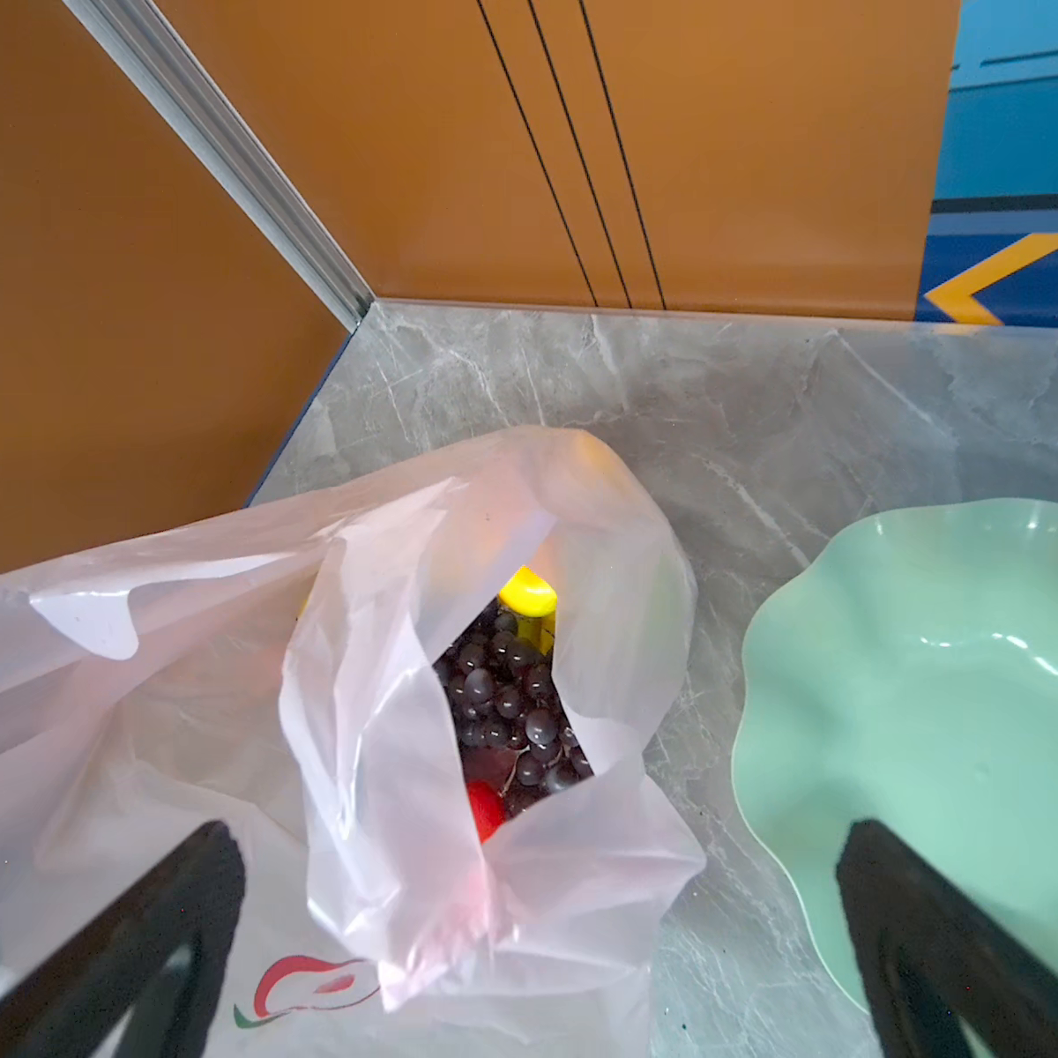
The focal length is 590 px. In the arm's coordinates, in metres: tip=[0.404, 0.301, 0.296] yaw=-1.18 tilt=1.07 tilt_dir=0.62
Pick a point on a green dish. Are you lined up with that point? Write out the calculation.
Green dish: pixel (1017, 681)
Where the gripper would land if lowered vertically: (746, 891)
Offset right in the image ≈ 0.152 m
Offset up in the image ≈ 0.085 m
Image right, in the arm's axes = (cos(yaw), sin(yaw)) = (cos(-1.18), sin(-1.18)) = (0.381, -0.925)
Image up, in the arm's axes = (-sin(yaw), cos(yaw)) = (0.925, 0.381)
Move = offset right × image right + offset up × image up = 0.152 × (0.381, -0.925) + 0.085 × (0.925, 0.381) = (0.137, -0.108) m
Target = tip + move = (0.404, 0.301) + (0.137, -0.108) = (0.541, 0.193) m
Distance to move = √(0.137² + (-0.108)²) = 0.174 m
Lined up (within 0.02 m)? 0.174 ≥ 0.02, so no
